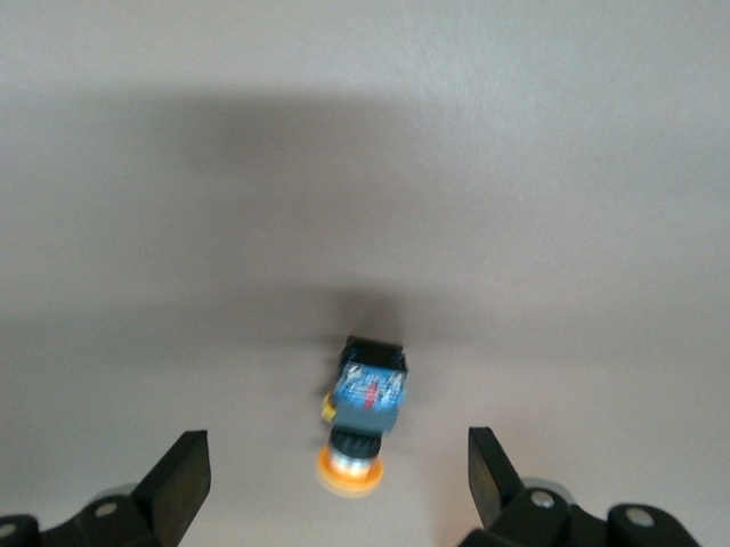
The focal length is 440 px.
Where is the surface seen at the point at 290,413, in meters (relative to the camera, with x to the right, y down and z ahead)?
(-0.046, 0.082, 0.263)

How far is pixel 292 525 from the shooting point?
11.66 inches

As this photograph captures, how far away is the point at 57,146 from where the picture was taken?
206mm

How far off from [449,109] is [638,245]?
0.122 m

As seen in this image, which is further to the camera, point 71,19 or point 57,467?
point 57,467

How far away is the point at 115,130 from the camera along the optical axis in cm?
20.3

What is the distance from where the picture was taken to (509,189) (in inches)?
8.52

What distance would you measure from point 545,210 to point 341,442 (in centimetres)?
16.1

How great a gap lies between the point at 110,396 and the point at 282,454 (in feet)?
0.352

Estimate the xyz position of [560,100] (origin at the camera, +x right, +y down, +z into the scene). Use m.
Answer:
(0.089, -0.080, 0.202)

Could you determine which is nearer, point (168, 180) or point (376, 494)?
point (168, 180)

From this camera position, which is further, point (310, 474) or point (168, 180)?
point (310, 474)

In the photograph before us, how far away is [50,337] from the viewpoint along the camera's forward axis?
0.242m

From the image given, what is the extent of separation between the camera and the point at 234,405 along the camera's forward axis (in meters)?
0.260

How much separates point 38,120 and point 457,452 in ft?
0.941

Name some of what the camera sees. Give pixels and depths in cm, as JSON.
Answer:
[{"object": "button", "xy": [350, 474], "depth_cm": 23.8}]

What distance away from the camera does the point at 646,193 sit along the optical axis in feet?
0.714

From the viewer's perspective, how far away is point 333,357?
0.819 feet
